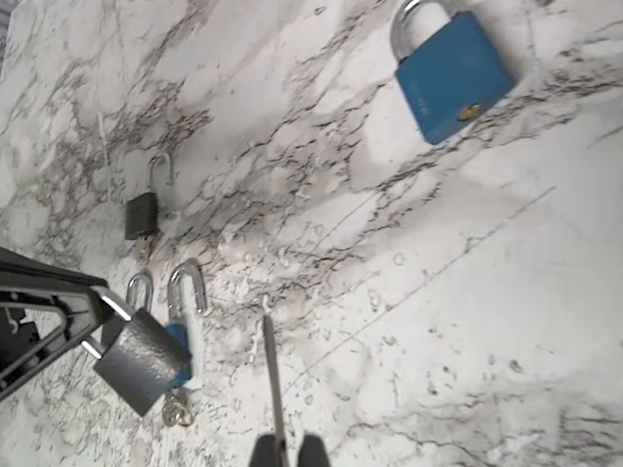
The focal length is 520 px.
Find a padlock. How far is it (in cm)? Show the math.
Position in the image: (456, 78)
Edges: (399, 85), (484, 32)
Apparent size = √((484 - 399)² + (85 - 32)²) = 100 px
Real size ≈ 4.3 cm
Depth = focal length · real size / apparent size = 520 · 4.3 / 100 = 22.4 cm
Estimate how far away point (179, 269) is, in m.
0.358
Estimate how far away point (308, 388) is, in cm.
26.8
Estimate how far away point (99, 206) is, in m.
0.477
